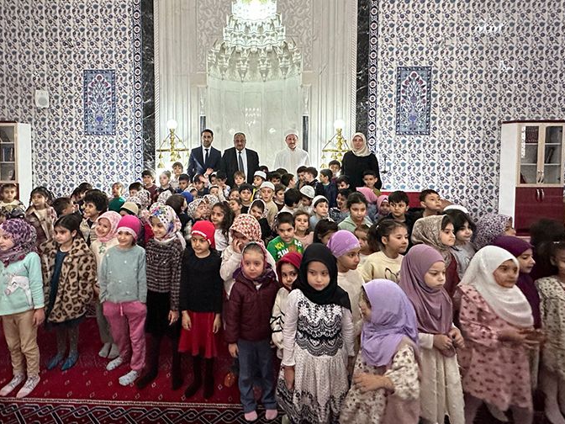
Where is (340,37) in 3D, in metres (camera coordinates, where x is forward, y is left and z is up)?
(9.54, -1.06, 3.23)

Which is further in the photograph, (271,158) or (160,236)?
(271,158)

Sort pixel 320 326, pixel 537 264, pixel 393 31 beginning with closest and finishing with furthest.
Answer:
1. pixel 320 326
2. pixel 537 264
3. pixel 393 31

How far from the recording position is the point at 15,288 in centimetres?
321

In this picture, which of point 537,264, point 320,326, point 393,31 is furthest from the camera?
point 393,31

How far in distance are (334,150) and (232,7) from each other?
333 cm

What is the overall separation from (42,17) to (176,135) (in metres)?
3.28

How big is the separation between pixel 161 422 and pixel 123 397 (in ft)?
1.39

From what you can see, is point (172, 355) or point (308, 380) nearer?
point (308, 380)

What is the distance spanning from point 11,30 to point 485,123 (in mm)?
8928

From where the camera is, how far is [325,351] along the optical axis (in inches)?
105

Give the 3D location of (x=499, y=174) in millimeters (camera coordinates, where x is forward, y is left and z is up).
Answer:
(9558, -3948, 682)

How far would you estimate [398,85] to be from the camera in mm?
9504

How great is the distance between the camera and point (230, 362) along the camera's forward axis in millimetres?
3876

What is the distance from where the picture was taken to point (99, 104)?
9428mm

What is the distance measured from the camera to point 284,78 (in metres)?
10.2

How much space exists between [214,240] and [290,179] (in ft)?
9.86

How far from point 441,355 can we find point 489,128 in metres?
7.81

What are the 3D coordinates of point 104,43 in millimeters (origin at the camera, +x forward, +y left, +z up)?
(9342, 3317, 3144)

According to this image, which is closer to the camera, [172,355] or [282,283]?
[282,283]

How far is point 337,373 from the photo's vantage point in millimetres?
2686

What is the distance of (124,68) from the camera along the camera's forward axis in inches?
370

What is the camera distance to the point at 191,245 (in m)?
3.44
